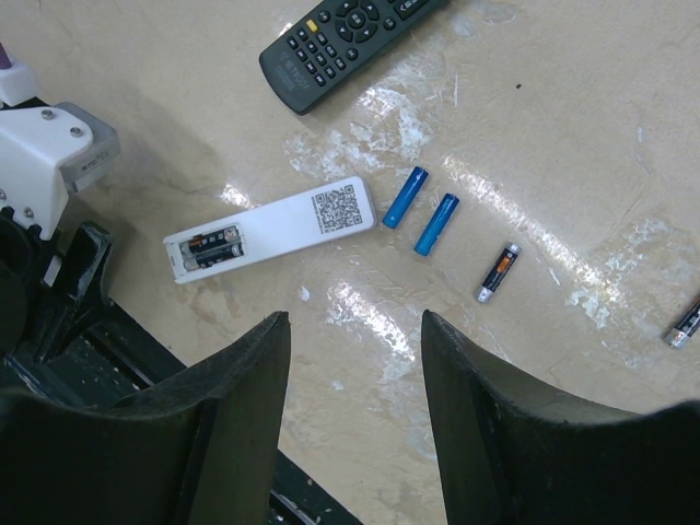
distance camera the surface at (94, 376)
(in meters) 0.343 m
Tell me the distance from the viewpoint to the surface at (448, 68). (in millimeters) 274 mm
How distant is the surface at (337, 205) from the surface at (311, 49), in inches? 3.8 in
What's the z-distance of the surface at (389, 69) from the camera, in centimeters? 28.0 cm
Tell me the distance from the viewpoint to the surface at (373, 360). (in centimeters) 30.4 cm
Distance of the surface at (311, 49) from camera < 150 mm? no
